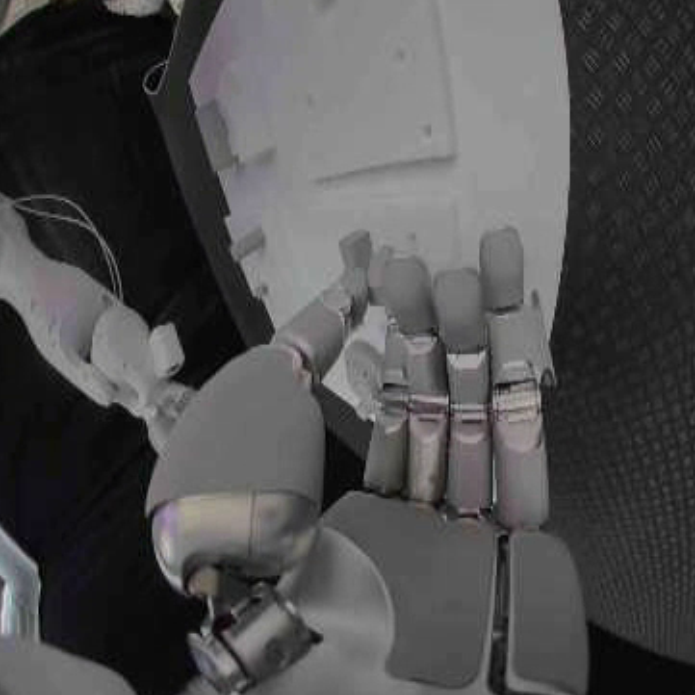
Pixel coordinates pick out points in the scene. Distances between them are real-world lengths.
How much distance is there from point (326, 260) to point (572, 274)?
170 mm

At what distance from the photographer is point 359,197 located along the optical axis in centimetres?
15.7

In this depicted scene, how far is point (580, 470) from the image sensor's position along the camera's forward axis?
4.80 inches

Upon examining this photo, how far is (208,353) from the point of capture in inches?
45.85

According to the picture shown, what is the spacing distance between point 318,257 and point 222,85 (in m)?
0.159

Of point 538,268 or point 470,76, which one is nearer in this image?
point 470,76

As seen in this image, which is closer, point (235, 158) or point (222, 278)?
point (235, 158)

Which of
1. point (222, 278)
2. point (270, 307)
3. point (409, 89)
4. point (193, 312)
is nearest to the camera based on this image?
point (409, 89)

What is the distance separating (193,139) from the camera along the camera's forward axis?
0.334 m

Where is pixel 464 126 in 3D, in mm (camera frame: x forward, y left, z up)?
(93, -51, 78)

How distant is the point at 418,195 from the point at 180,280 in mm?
1199

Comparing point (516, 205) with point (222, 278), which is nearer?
point (516, 205)

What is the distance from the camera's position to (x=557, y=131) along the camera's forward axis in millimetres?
68

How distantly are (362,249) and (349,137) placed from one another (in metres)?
0.053

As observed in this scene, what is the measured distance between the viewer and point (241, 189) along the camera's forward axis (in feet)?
0.888

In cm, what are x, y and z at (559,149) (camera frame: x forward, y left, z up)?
(7.1, -8.2, 6.2)

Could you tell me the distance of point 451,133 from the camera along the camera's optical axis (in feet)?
0.313

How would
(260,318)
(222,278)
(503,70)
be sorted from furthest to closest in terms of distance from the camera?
(222,278), (260,318), (503,70)

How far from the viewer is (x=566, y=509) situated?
14.1 centimetres

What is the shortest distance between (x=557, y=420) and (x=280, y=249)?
259 millimetres

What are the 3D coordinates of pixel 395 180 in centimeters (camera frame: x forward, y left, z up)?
(13.3, -2.6, 7.4)

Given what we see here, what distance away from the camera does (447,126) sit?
9.2cm
